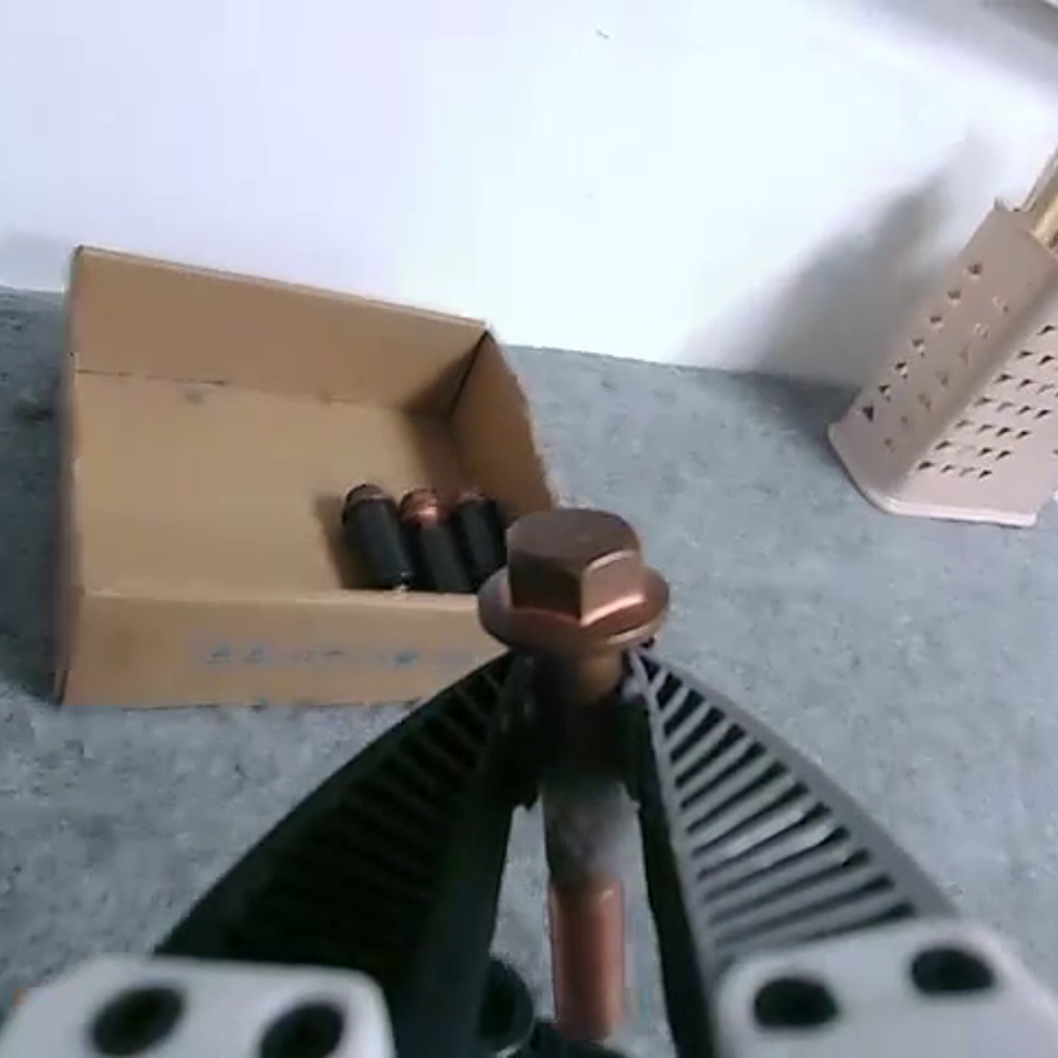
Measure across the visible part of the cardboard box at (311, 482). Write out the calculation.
Physical size ≈ 15.8 cm
Endpoints: (62, 475), (549, 489)
Size in the image = sqrt((549 - 62)^2 + (489 - 475)^2) = 487 px
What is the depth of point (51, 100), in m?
0.34
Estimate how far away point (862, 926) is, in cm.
8.0
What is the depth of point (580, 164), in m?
0.44
